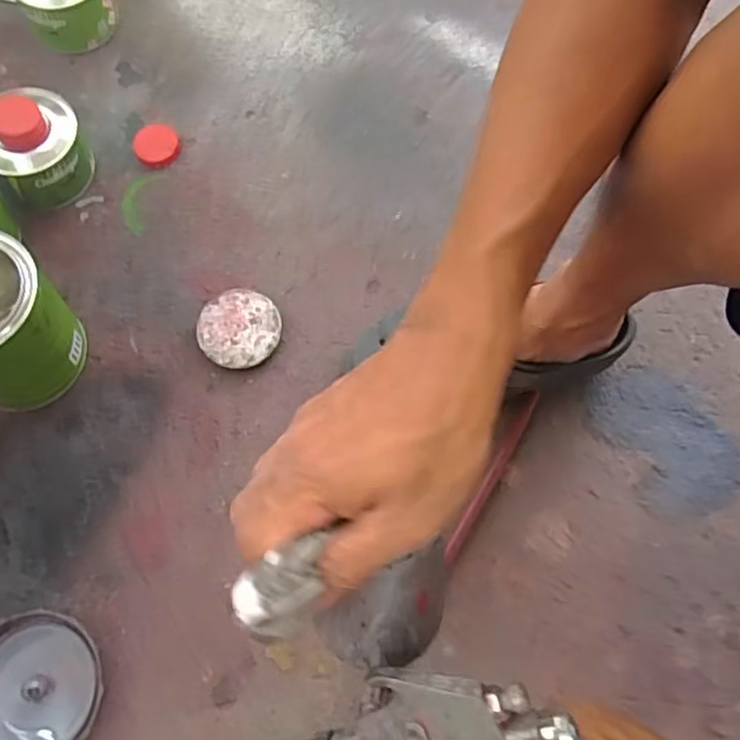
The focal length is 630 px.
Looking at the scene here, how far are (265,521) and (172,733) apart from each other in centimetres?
31.7

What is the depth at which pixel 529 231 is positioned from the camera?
28.0 centimetres

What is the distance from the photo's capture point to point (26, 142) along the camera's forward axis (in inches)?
22.03

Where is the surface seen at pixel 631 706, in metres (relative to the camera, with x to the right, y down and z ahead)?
(0.204, 0.265, 0.533)

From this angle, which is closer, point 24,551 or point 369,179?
point 24,551

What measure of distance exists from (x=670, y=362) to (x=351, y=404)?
46.0cm

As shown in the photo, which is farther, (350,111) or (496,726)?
(350,111)

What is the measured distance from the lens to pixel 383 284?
0.626m

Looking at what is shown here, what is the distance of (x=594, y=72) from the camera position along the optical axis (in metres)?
0.277

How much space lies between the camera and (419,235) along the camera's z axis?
639 mm

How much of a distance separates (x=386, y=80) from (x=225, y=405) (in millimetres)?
413

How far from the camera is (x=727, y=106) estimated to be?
231mm

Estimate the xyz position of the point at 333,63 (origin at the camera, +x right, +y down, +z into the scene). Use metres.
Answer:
(-0.043, -0.350, 0.701)

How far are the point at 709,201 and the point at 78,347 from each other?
493mm

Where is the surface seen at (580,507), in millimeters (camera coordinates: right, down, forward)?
(182, 119, 578)

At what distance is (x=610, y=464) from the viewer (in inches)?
23.41

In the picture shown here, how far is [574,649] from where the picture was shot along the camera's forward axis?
0.543 metres

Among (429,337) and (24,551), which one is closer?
(429,337)

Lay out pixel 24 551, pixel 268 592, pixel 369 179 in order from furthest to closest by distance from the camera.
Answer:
pixel 369 179 > pixel 24 551 > pixel 268 592

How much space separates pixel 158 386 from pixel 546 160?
41.1 centimetres

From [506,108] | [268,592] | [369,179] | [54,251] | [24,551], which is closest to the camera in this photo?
[268,592]

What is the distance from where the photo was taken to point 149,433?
1.816 ft

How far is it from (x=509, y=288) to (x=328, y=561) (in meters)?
0.140
